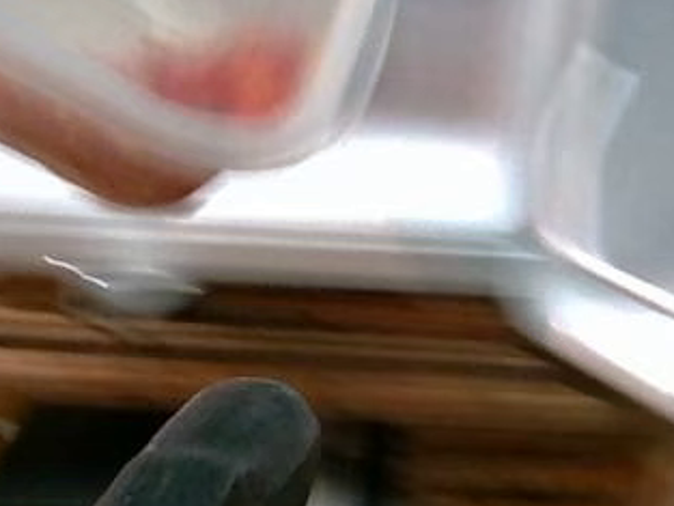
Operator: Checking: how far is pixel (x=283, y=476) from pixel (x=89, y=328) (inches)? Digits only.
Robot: 13.0
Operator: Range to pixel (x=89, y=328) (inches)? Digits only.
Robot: 15.7
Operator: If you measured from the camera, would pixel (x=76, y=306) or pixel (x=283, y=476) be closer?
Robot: pixel (x=283, y=476)
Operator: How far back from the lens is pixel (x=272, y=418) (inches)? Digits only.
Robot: 3.5
